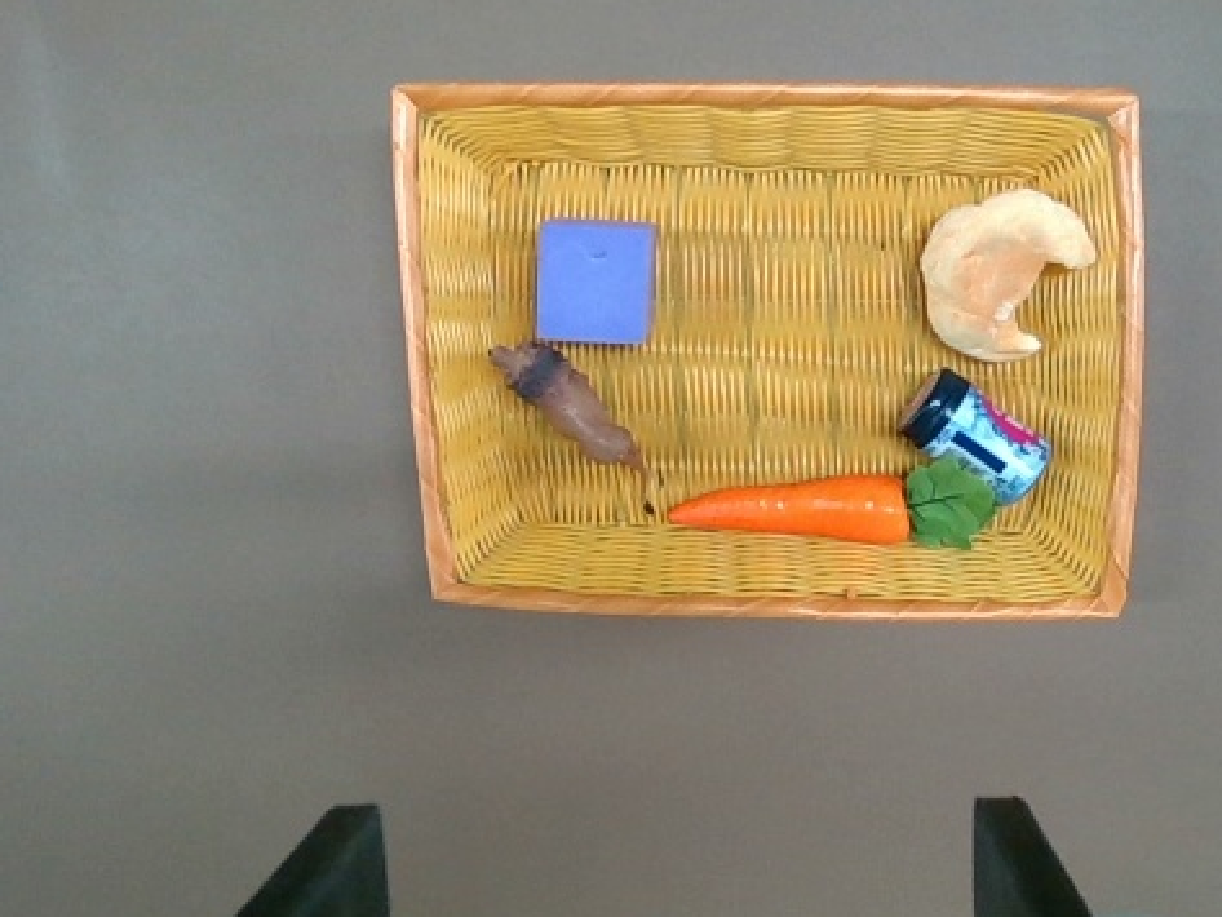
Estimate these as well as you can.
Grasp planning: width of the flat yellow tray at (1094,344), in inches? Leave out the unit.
15.4
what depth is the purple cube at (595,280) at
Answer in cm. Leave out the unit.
53.7
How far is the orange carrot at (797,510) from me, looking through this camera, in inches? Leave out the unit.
23.1
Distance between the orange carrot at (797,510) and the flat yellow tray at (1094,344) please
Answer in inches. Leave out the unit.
7.5
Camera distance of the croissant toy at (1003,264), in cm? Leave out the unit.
53.8
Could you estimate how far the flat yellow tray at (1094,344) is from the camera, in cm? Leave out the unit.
55.6
